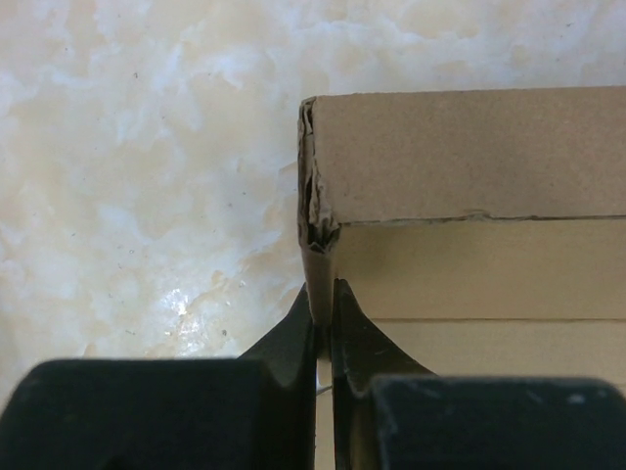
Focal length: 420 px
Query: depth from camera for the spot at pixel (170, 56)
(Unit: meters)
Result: 0.19
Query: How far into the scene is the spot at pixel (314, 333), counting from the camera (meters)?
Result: 0.10
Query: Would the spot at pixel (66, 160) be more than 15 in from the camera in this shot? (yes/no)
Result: no
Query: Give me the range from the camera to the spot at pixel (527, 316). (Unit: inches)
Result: 7
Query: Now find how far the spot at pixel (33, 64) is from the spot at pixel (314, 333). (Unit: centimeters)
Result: 19
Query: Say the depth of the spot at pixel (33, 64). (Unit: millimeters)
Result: 196
